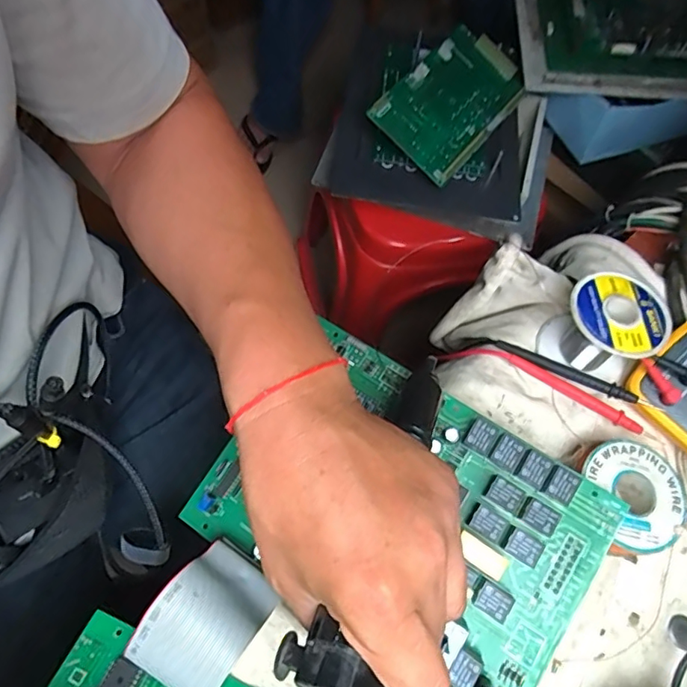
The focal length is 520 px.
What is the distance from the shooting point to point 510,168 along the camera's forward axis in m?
0.63

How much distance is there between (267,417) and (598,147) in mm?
713

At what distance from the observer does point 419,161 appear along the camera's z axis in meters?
0.58

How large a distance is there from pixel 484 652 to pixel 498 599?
36 mm

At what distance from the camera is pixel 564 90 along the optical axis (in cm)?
65.5

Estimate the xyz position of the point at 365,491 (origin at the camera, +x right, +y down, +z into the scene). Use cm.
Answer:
(0.9, 5.8, 20.4)

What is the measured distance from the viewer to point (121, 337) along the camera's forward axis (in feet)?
1.48

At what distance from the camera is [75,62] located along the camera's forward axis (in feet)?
0.79

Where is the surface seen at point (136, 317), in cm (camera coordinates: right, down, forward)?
(-18.4, -2.4, 46.7)

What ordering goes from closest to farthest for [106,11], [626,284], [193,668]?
[106,11]
[193,668]
[626,284]

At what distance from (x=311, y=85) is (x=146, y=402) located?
0.96 meters

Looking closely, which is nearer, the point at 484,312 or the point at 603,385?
the point at 603,385

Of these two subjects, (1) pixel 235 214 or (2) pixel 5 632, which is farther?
(2) pixel 5 632

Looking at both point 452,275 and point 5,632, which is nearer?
point 5,632

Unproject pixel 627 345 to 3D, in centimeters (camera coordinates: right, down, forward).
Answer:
(18.3, 0.1, 33.1)

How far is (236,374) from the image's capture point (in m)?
0.23

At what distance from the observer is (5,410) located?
0.940 ft

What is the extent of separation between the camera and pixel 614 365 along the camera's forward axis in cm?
38.8

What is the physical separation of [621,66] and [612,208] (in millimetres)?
271

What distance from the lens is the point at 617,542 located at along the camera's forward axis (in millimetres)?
316

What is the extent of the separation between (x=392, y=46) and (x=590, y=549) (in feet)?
2.08

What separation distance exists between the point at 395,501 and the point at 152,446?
12.36 inches

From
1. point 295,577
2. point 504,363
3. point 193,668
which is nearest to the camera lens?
point 295,577
